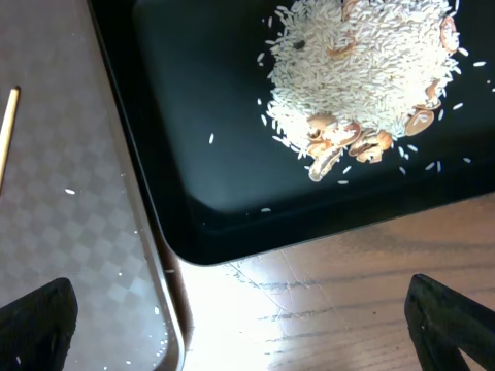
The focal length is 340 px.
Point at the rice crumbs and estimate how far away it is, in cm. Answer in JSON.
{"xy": [360, 71], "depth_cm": 21.1}
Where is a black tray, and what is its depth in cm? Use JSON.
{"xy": [196, 155], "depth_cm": 22.9}
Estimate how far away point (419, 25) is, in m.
0.206
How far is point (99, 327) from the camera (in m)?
0.249
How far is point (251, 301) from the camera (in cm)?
24.1
